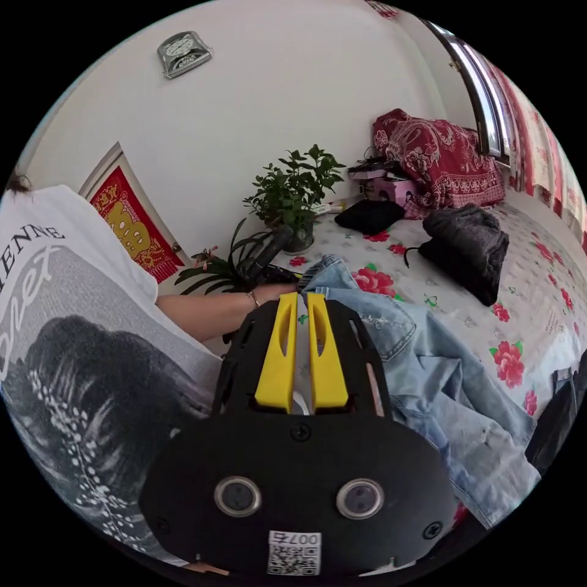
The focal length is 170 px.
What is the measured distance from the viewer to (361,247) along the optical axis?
2.572 feet

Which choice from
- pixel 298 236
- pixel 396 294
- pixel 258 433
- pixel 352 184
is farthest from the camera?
pixel 352 184

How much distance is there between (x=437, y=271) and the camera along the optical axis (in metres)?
0.539

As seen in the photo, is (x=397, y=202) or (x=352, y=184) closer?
(x=397, y=202)

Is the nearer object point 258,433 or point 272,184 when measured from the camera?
point 258,433

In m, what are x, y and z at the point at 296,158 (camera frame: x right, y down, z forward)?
(0.003, -0.675, 0.648)

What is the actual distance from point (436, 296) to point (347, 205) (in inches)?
37.12

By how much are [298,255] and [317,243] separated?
0.145 metres

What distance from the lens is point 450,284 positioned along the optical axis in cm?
48.3

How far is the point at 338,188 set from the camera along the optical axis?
108.7cm

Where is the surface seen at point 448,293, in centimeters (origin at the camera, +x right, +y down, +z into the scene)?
(54.1, -2.8, 46.7)

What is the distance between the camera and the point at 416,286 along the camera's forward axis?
53.7cm

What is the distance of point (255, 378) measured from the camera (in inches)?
2.63

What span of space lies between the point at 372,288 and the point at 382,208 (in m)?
0.566

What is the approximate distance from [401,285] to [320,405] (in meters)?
0.639

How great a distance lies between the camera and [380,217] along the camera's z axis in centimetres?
79.2

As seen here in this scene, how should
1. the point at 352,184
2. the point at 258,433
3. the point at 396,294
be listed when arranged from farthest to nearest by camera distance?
the point at 352,184, the point at 396,294, the point at 258,433

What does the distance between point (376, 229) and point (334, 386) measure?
937 millimetres

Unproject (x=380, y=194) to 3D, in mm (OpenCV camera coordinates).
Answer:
(535, -682, 897)

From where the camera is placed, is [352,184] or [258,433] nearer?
[258,433]

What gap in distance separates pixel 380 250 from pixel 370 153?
0.855 m

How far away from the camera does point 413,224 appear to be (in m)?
0.795

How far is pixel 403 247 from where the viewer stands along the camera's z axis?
69.0cm
